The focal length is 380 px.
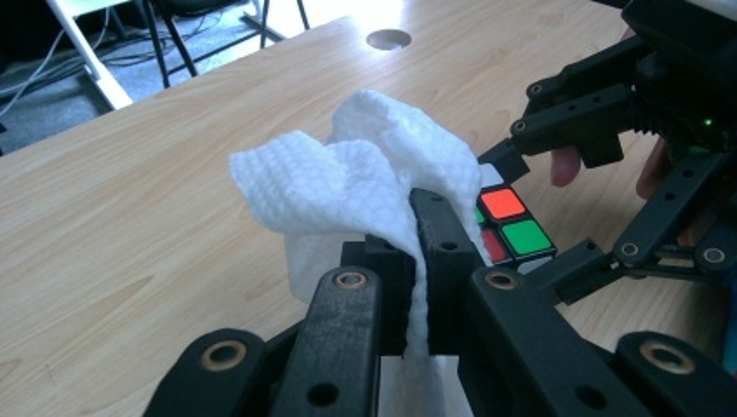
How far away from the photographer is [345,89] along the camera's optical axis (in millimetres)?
355

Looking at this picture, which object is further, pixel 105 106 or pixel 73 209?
pixel 105 106

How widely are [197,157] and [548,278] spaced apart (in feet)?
0.875

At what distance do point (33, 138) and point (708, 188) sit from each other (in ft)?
5.756

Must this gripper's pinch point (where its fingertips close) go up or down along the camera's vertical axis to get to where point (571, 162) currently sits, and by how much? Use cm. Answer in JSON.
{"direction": "up", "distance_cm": 3.1}

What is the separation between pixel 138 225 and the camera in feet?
0.841

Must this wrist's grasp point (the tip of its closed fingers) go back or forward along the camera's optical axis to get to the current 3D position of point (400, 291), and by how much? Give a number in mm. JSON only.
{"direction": "back", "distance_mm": 36}

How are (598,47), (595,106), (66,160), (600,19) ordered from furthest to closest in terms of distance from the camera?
(600,19)
(598,47)
(66,160)
(595,106)

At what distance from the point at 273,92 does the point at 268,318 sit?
22.6 centimetres

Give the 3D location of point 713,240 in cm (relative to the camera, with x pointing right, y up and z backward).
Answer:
(11.2, -1.0, -12.1)

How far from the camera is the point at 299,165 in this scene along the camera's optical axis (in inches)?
3.70

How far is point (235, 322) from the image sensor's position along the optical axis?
0.209 meters

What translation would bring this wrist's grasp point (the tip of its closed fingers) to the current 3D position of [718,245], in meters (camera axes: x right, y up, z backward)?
(0.103, -0.004, -0.007)

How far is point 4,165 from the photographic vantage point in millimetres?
299

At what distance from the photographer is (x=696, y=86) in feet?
0.461

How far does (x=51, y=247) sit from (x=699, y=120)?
0.351 meters

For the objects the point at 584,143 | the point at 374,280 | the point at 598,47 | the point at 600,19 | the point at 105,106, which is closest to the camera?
the point at 374,280

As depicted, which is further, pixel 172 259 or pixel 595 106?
pixel 172 259

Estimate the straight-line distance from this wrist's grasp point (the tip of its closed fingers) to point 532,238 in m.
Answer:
0.064

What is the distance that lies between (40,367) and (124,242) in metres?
0.080

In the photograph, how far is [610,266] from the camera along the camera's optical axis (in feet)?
0.464

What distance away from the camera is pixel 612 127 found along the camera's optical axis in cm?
17.1

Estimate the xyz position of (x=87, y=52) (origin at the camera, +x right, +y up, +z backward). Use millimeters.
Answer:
(-1085, 603, -1445)

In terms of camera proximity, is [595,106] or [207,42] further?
[207,42]

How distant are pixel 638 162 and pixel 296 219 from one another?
11.51 inches

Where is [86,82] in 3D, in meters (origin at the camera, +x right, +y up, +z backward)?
(-1.146, 0.513, -1.516)

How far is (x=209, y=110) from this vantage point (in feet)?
1.115
